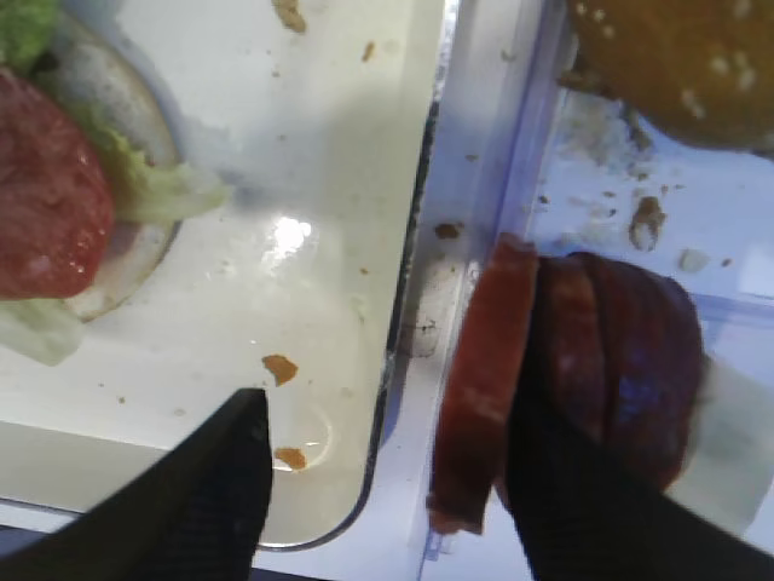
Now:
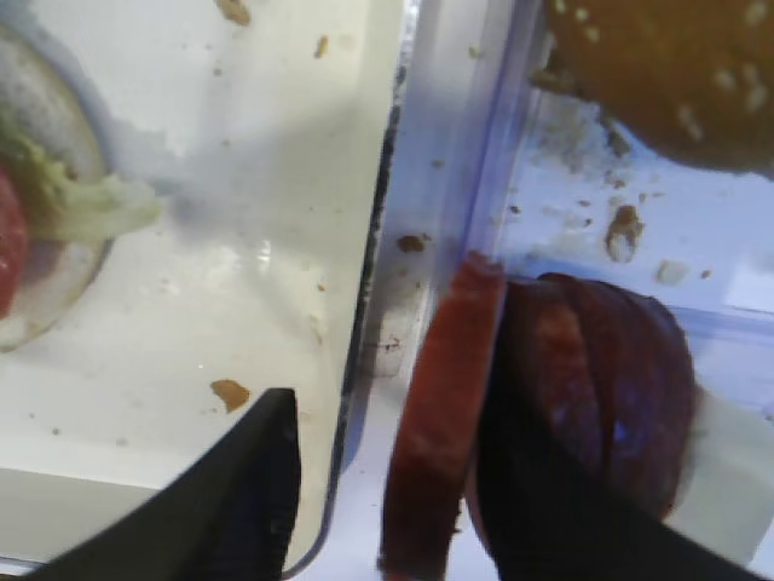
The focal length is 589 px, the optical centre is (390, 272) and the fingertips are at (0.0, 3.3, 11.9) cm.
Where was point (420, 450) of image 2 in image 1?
[468, 398]
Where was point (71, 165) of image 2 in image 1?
[150, 154]
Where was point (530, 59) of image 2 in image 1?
[557, 61]
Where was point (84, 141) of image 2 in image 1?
[160, 134]
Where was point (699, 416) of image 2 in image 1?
[706, 384]
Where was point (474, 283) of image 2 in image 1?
[512, 256]
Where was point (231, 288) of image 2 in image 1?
[283, 271]
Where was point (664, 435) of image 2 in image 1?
[670, 394]
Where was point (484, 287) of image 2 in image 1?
[520, 260]
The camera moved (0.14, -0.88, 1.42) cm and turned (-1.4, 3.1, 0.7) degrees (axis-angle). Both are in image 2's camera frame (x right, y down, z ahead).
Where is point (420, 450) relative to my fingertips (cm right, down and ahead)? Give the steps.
Match in image 1: (468, 398)
Lens distortion: small
With the camera's turn undone = (468, 398) rotated by (1.4, -3.1, -0.7) degrees = (437, 382)
Shift in y = 382 − 450 = -68 px
Pixels from centre = 382 − 272 = 110 px
Depth = (focal length × move down − pixels from centre × move ahead) / shift = (589 × (-0.88) − 110 × 1.42) / (-68) = (-518.32 − 156.2) / (-68) = -674.52 / (-68) = 9.9 cm
Right of the camera = (x − centre x) × depth / focal length = (420 − 390) × 9.9 / 589 = 0.5 cm
Down from the camera = (y − centre y) × depth / focal length = (450 − 272) × 9.9 / 589 = 3.0 cm
From the fingertips = (right, down, depth) − fingertips = (0.5, 3.0, 9.9) − (0.0, 3.3, 11.9) = (0.5, -0.3, -2.0) cm
Between the fingers? maybe
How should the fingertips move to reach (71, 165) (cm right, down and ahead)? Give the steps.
Match in image 1: (150, 154)
Lens distortion: small
With the camera's turn undone = (150, 154) rotated by (1.4, -3.1, -0.7) degrees = (109, 139)
Shift in x = 109 − 71 = 38 px
Pixels from centre = 109 − 390 = -281 px
Depth = (focal length × move right − pixels from centre × move ahead) / shift = (589 × 0.14 − (-281) × 1.42) / 38 = (82.46 − (-399.02)) / 38 = 481.48 / 38 = 12.7 cm
Right of the camera = (x − centre x) × depth / focal length = (71 − 390) × 12.7 / 589 = -6.9 cm
Down from the camera = (y − centre y) × depth / focal length = (165 − 272) × 12.7 / 589 = -2.3 cm
From the fingertips = (right, down, depth) − fingertips = (-6.9, -2.3, 12.7) − (0.0, 3.3, 11.9) = (-6.9, -5.6, 0.8) cm
Between the fingers? no
